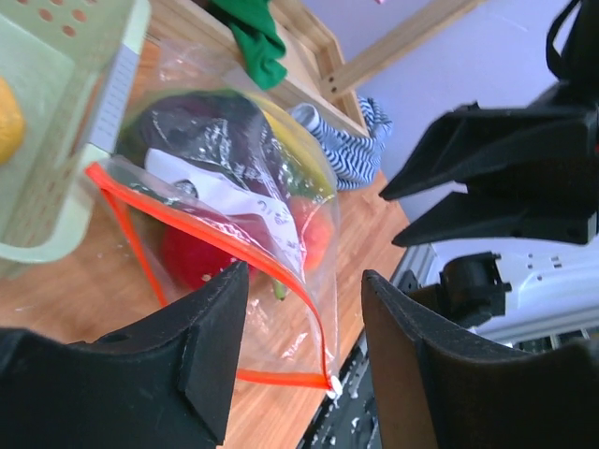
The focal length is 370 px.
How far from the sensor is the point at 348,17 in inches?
29.68

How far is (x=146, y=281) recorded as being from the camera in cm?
25.5

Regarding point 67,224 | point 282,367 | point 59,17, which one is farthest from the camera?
point 282,367

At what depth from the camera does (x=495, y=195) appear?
267 millimetres

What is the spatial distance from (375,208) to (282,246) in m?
0.429

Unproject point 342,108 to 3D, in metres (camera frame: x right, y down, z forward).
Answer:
(0.064, -0.208, 0.634)

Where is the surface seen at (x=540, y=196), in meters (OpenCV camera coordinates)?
(0.159, -0.021, 0.244)

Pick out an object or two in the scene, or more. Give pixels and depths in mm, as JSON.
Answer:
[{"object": "zip strip", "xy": [215, 234], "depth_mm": 176}]

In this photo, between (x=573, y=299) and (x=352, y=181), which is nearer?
(x=352, y=181)

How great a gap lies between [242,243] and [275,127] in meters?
0.154

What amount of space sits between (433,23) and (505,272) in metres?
0.377

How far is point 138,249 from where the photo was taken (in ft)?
0.575

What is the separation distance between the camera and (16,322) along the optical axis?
0.189m

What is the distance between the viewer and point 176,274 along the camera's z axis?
245 mm

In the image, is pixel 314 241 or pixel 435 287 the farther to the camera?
pixel 435 287

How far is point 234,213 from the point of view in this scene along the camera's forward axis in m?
0.206

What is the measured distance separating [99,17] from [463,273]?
0.472 meters

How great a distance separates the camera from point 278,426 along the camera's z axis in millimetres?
296
